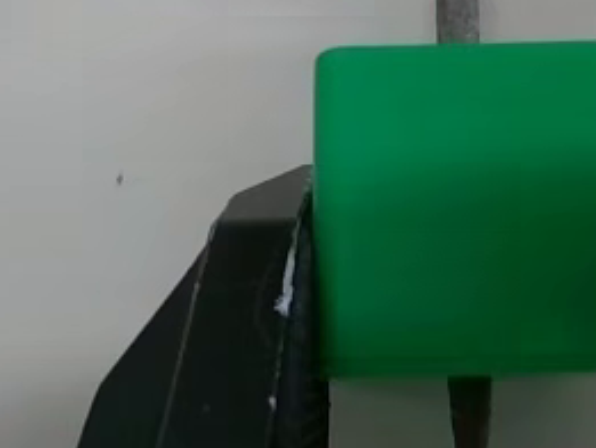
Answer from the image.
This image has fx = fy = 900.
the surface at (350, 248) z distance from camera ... 0.076m.
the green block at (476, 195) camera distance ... 0.074m.
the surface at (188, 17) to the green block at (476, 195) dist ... 0.046m.
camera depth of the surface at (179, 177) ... 0.099m.
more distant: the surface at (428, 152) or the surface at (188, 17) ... The surface at (188, 17).
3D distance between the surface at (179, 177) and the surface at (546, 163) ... 0.042m.
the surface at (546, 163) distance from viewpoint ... 0.074m.
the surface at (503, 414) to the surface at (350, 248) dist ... 0.024m.
